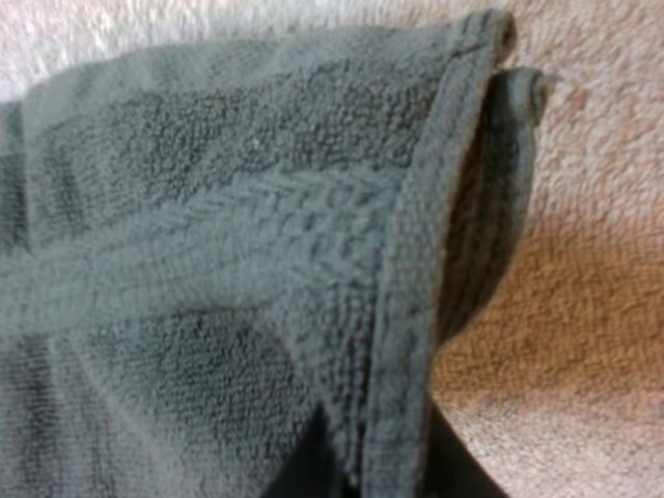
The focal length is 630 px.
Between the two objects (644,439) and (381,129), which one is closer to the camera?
(381,129)

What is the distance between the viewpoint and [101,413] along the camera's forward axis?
0.178 meters

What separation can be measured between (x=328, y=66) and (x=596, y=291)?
0.333ft

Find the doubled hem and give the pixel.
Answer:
(398, 310)

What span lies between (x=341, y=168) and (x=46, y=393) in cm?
11.8

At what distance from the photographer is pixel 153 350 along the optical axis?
0.164 m

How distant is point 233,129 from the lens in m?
0.148

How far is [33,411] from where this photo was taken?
0.186 meters

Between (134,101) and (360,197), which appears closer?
(360,197)

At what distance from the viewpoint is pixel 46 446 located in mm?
187

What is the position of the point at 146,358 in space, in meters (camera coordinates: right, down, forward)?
(-0.050, 0.026, 0.165)

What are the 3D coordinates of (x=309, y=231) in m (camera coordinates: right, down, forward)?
(-0.006, -0.005, 0.127)

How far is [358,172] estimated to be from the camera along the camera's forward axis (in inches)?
4.99

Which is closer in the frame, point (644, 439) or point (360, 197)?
point (360, 197)

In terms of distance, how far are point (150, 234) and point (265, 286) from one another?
0.138 ft

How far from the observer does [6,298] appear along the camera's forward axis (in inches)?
7.20

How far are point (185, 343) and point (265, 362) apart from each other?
0.024m

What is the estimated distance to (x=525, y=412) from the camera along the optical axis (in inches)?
7.55
